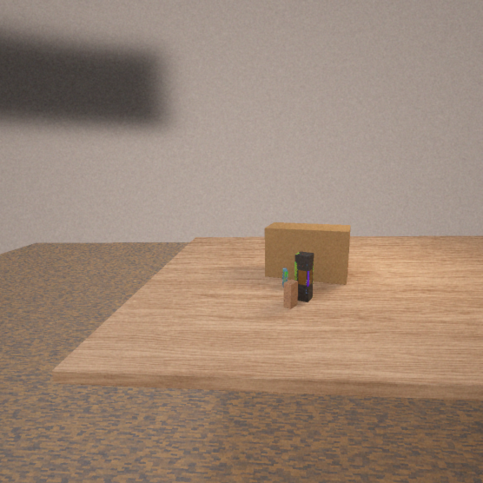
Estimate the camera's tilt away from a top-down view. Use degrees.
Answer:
77 degrees.
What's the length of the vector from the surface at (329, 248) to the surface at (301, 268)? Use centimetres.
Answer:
17.2 centimetres.
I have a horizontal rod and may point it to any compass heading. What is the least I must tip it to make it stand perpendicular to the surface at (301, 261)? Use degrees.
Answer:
0 degrees.
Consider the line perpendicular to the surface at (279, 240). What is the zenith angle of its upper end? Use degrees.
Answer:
90 degrees.
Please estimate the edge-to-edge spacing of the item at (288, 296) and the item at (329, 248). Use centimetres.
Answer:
18.1 centimetres.
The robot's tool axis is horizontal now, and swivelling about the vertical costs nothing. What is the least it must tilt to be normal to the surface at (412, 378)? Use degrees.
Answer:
89 degrees.
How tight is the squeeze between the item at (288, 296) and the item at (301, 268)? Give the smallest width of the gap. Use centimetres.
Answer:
2.3 centimetres.
